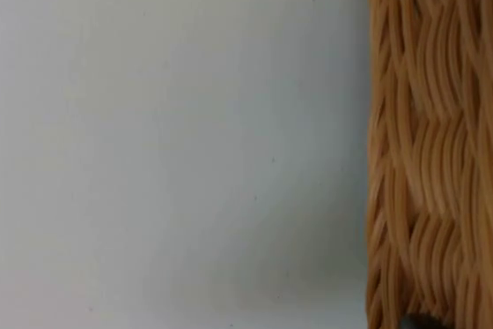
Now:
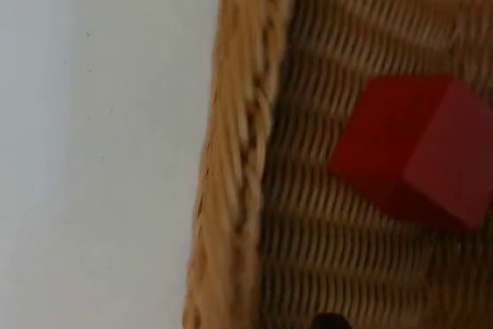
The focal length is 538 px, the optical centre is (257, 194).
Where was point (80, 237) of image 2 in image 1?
[123, 204]
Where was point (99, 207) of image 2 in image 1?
[146, 170]
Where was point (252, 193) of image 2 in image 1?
moved
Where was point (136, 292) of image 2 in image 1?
[181, 269]
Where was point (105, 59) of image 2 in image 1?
out of view
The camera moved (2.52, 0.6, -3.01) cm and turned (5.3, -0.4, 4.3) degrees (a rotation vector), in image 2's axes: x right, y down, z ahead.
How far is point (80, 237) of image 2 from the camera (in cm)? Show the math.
In image 1: (123, 204)
Lens distortion: small
Without the rotation = (123, 204) rotated by (-5.3, 0.4, -4.3) degrees = (129, 264)
Parallax in x = 129 - 80 = 49 px
Pixels from centre = 129 - 257 = -128 px
Depth = (focal length × move right - pixels from centre × move ahead) / parallax = (538 × 2.52 - (-128) × (-3.01)) / 49 = (1355.76 - 385.28) / 49 = 970.48 / 49 = 19.8 cm
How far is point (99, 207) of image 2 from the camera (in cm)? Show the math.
In image 1: (146, 170)
Lens distortion: small
Without the rotation = (146, 170) rotated by (-5.3, 0.4, -4.3) degrees = (150, 228)
Parallax in x = 150 - 99 = 51 px
Pixels from centre = 150 - 257 = -107 px
Depth = (focal length × move right - pixels from centre × move ahead) / parallax = (538 × 2.52 - (-107) × (-3.01)) / 51 = (1355.76 - 322.07) / 51 = 1033.69 / 51 = 20.3 cm
